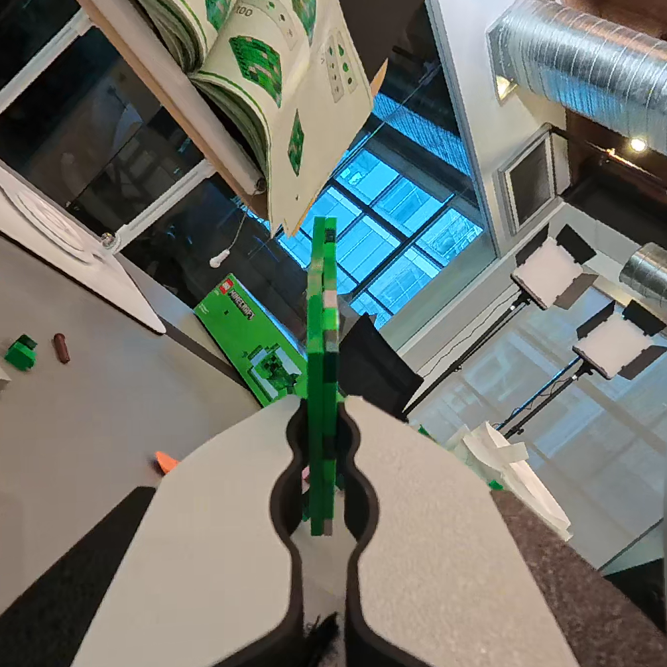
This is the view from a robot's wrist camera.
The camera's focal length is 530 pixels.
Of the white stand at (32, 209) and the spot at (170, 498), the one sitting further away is the white stand at (32, 209).
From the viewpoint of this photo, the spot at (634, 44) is 3.0 metres away.
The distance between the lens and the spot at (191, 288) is 3.9 metres.
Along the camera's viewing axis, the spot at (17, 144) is 3.6 metres out.
